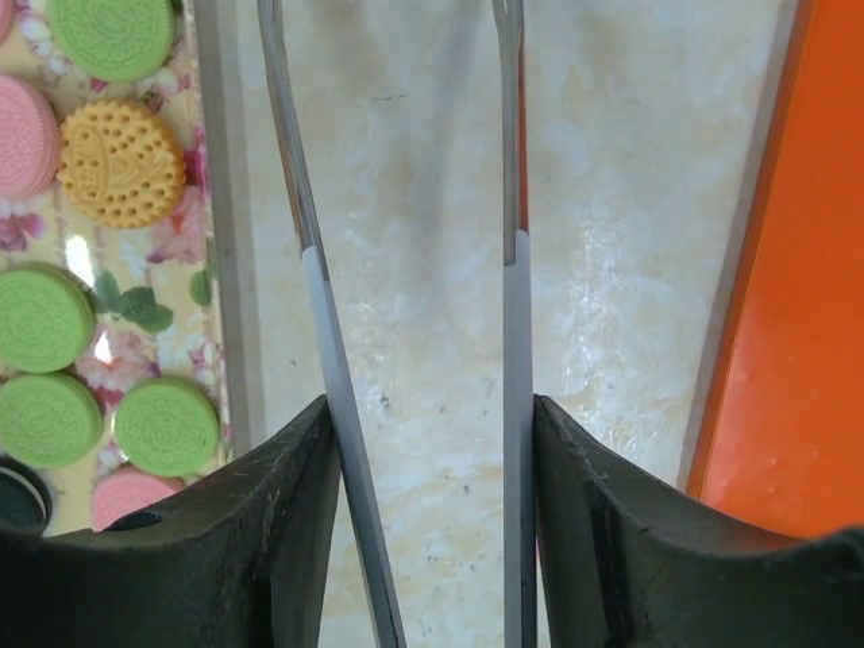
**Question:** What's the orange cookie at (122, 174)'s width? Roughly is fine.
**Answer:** Best guess: 46 mm.

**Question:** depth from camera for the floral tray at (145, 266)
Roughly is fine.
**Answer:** 243 mm.

